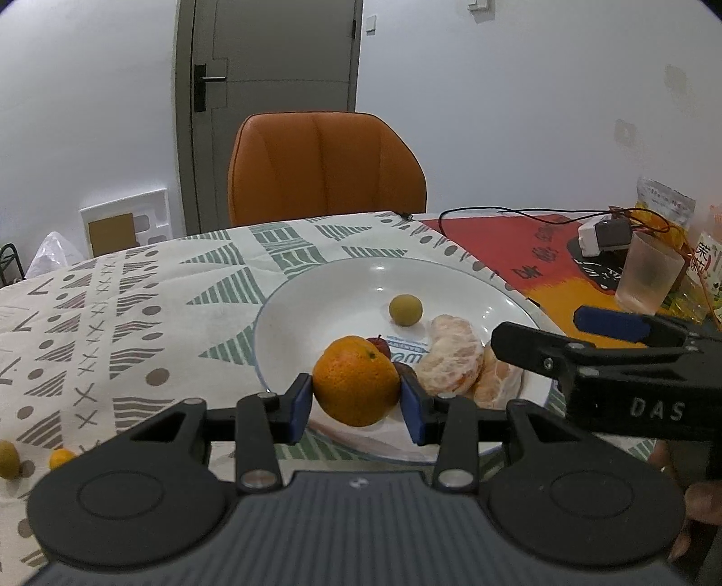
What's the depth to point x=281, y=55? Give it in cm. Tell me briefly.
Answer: The camera is separated from point x=281, y=55 by 122.7 cm.
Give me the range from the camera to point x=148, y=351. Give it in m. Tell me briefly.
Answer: The z-distance from the camera to point x=148, y=351 is 0.221 m.
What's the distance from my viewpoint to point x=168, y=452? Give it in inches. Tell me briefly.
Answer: From the lens, point x=168, y=452 is about 2.4 in away.
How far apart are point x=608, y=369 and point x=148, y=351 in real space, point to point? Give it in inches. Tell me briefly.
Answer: Going straight from point x=608, y=369 to point x=148, y=351 covers 11.0 in.
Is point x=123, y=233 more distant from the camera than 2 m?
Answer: nope
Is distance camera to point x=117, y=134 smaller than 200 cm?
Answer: yep
